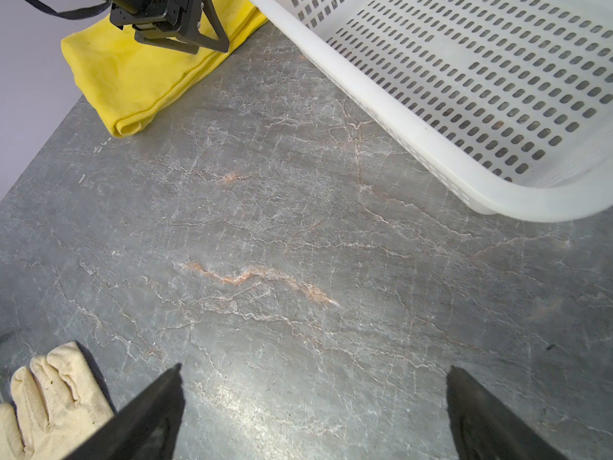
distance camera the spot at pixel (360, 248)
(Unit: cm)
24.0 cm from the camera.
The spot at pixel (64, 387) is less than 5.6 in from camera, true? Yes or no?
no
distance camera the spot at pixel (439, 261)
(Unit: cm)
It's roughly 21.5 cm from the lens.
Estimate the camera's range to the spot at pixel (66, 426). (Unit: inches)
I'd say 10.9 in.
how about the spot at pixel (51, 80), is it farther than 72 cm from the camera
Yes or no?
no
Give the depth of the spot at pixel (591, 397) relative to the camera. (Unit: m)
0.163 m or so.
